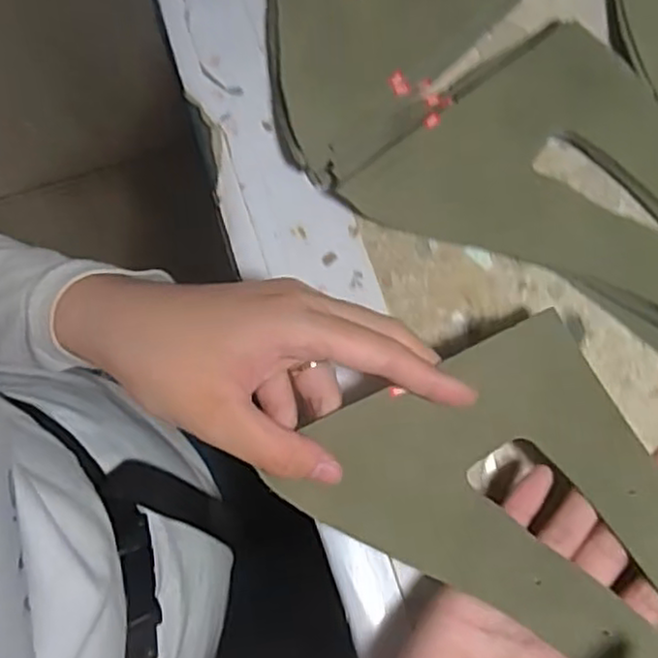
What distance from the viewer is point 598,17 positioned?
338 millimetres

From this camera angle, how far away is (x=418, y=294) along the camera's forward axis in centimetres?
31.9

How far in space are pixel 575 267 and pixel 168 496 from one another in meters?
0.244

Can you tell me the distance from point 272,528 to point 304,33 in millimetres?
324

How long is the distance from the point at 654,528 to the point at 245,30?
0.967 feet

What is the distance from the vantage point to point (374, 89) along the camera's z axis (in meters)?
0.323

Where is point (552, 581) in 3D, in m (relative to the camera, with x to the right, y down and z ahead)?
(0.087, 0.097, 0.267)

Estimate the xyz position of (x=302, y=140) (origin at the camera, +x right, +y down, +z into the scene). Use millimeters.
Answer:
(-11, -88, 312)

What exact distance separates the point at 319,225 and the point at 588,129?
0.448 ft

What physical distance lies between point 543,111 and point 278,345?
0.176 m

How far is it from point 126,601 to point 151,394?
0.467 ft

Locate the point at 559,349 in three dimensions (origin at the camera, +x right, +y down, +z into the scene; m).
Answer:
(0.098, 0.008, 0.288)

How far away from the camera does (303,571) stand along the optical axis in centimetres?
48.4

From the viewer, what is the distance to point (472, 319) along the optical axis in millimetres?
316

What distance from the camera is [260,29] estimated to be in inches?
13.53

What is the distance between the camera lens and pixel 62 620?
0.283 metres

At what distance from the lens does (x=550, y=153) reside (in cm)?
32.7

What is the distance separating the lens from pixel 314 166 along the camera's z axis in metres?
0.312
